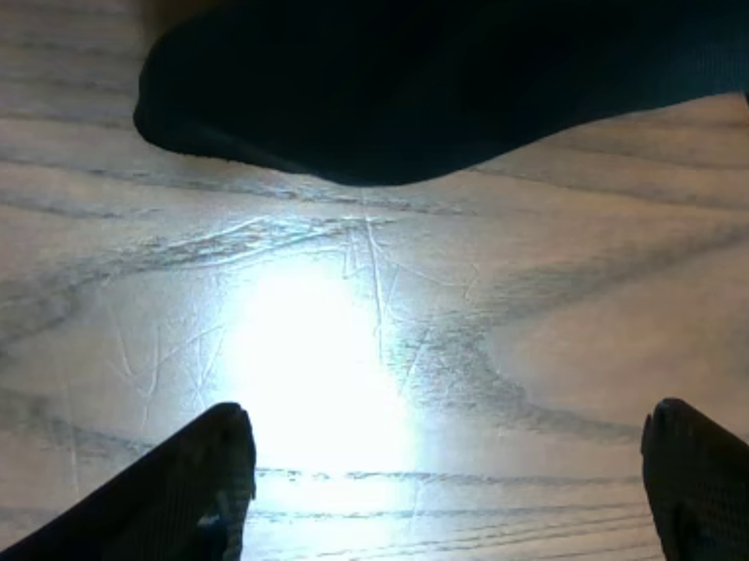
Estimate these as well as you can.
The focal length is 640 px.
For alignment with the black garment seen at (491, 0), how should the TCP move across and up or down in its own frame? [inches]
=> right 0.4, then up 2.1
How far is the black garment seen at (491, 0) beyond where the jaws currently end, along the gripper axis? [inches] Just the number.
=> 2.8
